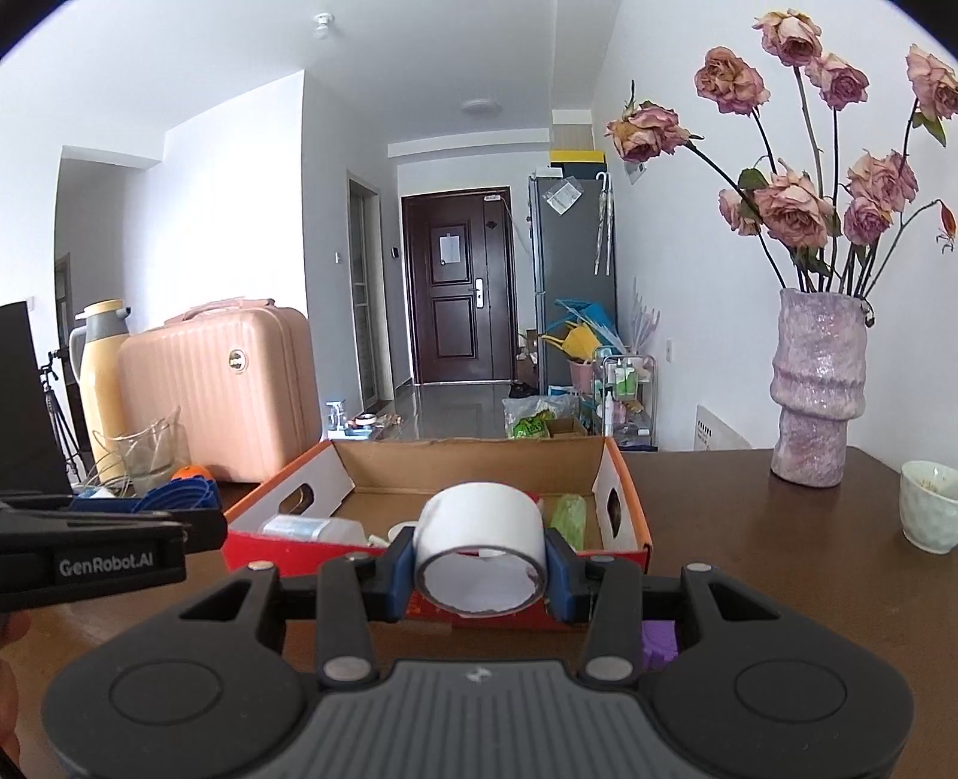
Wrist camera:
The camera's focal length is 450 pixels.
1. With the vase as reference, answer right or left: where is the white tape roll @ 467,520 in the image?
Left.
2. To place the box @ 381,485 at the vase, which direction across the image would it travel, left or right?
Right.
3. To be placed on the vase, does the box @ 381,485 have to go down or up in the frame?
Up.
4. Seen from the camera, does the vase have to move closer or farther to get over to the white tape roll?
Closer.
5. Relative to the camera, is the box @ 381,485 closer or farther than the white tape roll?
Farther.
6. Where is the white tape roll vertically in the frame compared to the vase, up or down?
Down.
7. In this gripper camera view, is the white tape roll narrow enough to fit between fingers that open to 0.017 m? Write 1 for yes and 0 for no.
0
